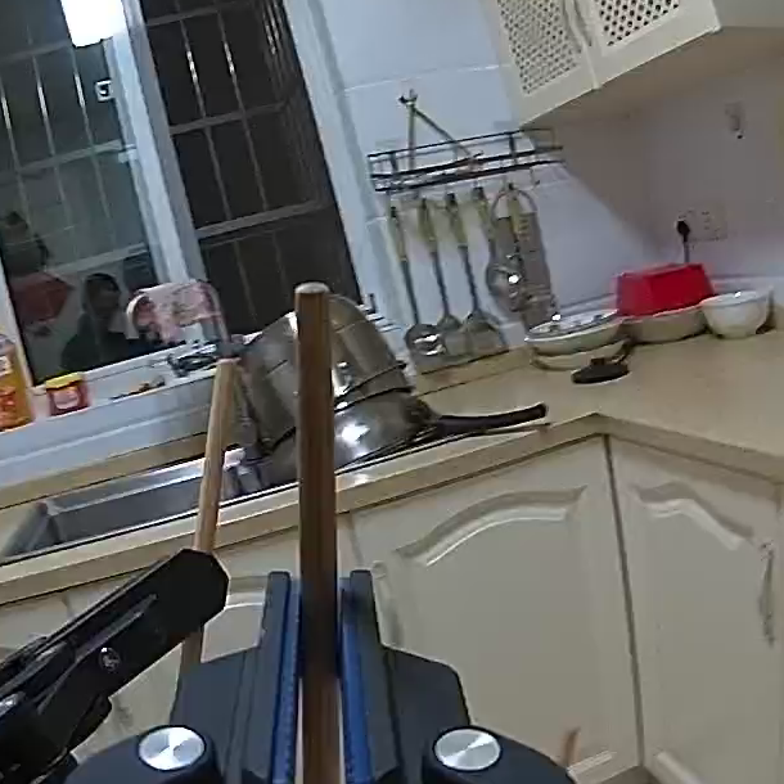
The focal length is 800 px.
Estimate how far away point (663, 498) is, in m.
1.080
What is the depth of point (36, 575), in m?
1.068
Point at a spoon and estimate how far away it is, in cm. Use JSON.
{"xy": [445, 325], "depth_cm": 172.6}
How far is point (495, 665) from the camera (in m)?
1.217
